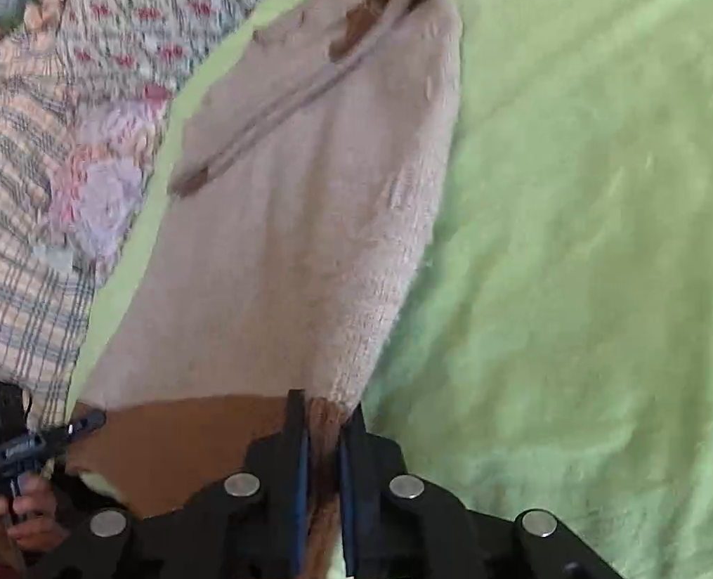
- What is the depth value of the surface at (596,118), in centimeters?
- ~13.4 centimeters
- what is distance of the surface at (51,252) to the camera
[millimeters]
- ~736 millimeters
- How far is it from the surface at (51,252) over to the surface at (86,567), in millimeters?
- ~913 millimeters
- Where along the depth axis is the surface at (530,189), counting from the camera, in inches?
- ~5.7 inches
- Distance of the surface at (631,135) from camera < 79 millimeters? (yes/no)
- No
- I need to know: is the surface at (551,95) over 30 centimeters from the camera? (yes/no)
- No
